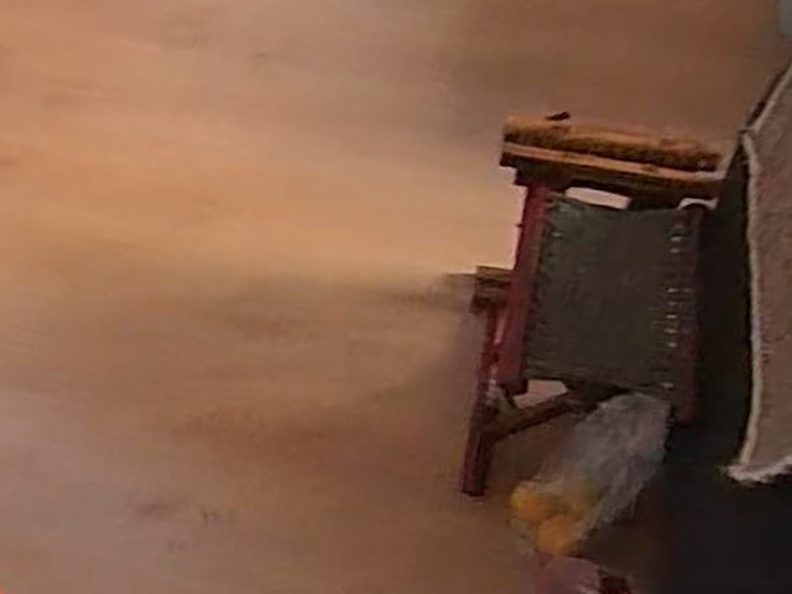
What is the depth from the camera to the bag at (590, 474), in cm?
124.4
